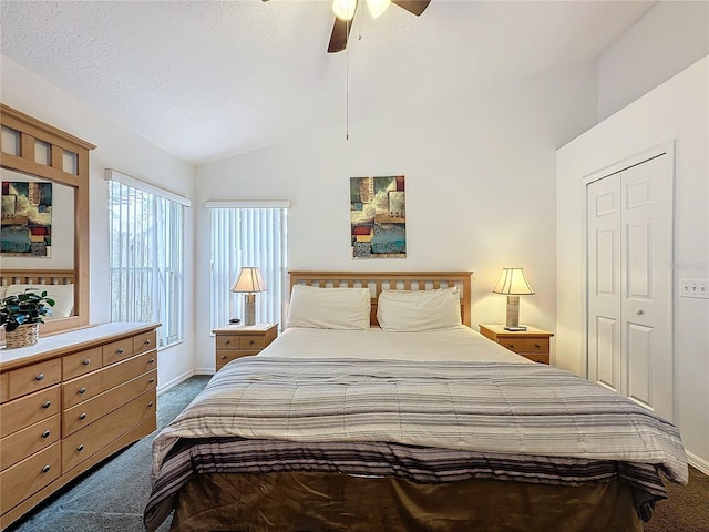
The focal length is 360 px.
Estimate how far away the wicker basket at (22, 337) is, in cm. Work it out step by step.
Edge pixels: (5, 338), (39, 333)
True span ~ 17.3 cm
Span in pixels = sqrt((39 - 5)**2 + (338 - 333)**2) = 34 px
Depth = focal length * true span / span in pixels = 360 * 17.3 / 34 = 183.2 cm
